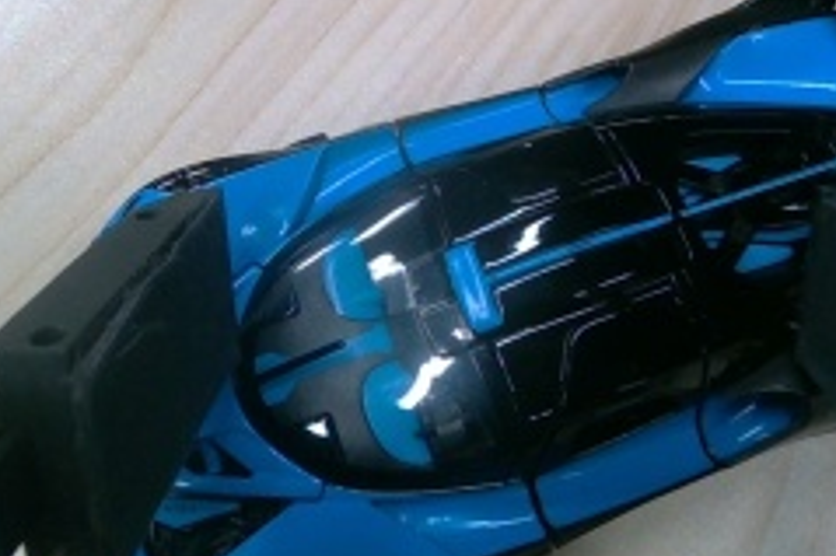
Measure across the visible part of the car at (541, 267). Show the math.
Real size ≈ 6.1 cm
Edge pixels: (486, 100), (622, 508)
Apparent size = √((622 − 486)² + (508 − 100)²) = 430 px
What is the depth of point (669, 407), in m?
0.099
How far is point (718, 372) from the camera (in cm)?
10.0
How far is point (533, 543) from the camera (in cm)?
9.5
